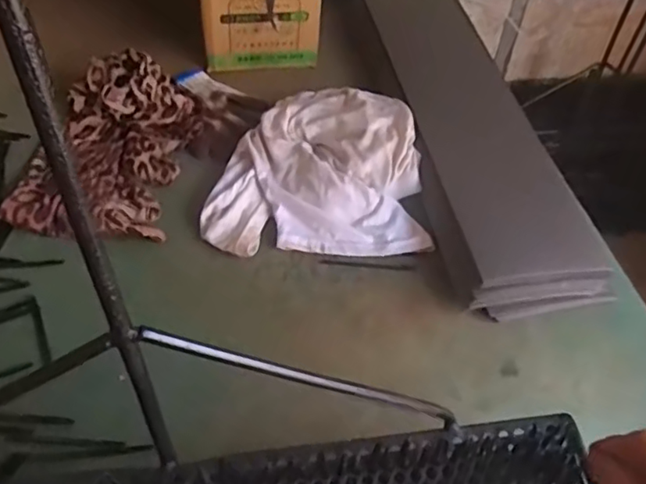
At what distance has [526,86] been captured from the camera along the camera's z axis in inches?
55.12

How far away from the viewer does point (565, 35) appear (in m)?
1.304

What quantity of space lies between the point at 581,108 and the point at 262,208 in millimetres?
852

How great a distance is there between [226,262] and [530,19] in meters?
0.945

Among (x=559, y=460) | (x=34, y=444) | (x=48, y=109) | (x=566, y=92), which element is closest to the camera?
(x=48, y=109)

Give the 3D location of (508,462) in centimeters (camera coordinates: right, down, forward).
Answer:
(13.5, 16.1, 44.0)

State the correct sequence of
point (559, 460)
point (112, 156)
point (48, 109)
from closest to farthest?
point (48, 109)
point (559, 460)
point (112, 156)

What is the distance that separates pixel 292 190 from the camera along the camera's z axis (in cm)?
69.9

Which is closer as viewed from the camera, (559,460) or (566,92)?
(559,460)

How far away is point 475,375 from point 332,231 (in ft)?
0.715

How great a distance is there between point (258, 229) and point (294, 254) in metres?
0.050

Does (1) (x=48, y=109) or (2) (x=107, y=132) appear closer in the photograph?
(1) (x=48, y=109)

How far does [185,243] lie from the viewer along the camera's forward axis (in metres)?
0.662

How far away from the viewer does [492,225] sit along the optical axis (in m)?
0.786

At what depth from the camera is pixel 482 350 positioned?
23.55 inches

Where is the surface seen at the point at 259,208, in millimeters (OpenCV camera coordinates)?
(-72, -38, 689)

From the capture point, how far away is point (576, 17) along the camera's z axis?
1.276m

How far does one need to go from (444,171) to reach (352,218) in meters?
0.183

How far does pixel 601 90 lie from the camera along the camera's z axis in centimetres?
121.6

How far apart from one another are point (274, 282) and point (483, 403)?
0.789 feet

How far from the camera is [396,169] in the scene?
0.707m

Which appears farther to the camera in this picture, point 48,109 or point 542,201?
point 542,201

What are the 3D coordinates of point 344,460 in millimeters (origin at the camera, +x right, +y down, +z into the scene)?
(16, 156, 432)
